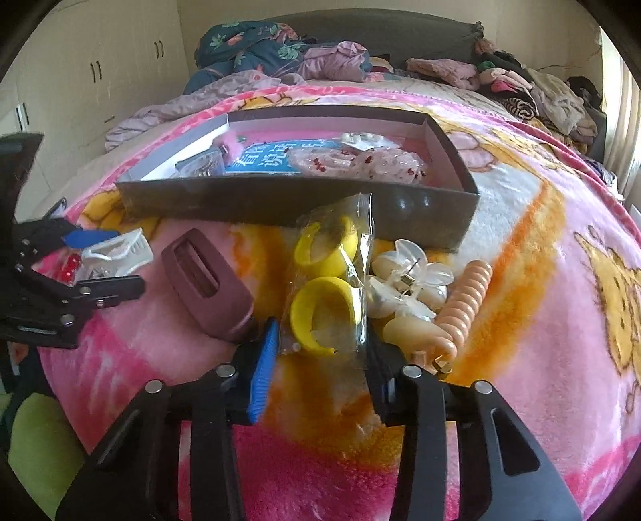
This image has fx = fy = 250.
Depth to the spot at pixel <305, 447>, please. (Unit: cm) 8.2
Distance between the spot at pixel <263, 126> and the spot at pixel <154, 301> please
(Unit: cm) 29.4
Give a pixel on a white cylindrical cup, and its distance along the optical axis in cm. no white cylindrical cup in this image
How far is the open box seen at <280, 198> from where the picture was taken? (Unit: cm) 14.1
